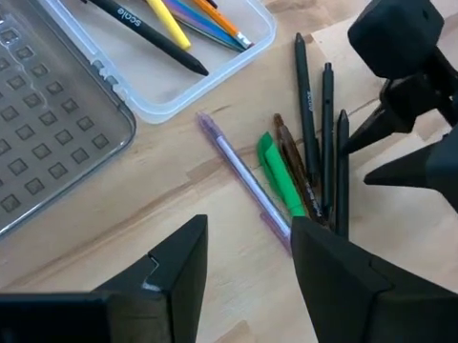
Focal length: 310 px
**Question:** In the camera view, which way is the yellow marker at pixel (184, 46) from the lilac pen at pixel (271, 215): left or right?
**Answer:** left

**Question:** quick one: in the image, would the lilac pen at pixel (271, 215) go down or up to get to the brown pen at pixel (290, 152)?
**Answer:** up

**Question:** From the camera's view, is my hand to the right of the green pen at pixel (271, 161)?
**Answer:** Nope.

